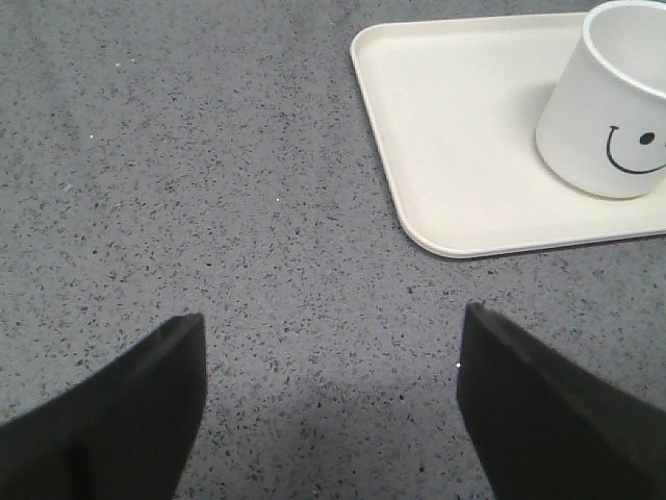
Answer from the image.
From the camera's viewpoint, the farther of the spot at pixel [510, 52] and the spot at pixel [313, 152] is the spot at pixel [510, 52].
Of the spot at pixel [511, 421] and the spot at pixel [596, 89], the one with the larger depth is the spot at pixel [596, 89].
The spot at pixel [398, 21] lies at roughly 43.7 cm from the camera.
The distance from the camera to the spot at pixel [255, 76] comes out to 38.6 cm.
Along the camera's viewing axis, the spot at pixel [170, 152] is 33.8 cm out.
